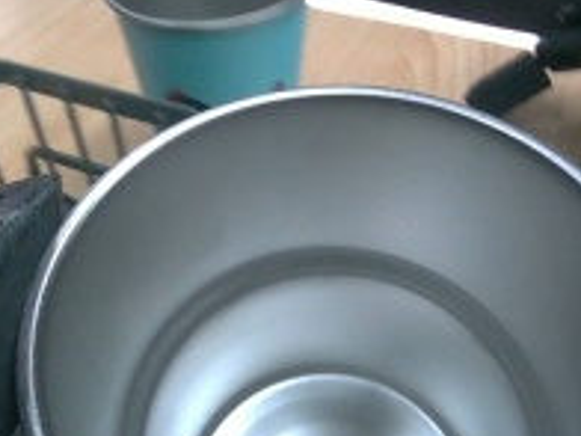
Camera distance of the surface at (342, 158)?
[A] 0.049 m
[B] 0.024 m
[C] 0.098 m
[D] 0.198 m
C
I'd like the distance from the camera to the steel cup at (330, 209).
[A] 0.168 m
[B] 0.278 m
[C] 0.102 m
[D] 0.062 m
C
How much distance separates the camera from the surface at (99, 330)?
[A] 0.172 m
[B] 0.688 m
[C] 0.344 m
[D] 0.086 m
D
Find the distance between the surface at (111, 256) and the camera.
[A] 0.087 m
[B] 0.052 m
A
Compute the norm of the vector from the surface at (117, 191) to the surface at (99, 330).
0.019 m.
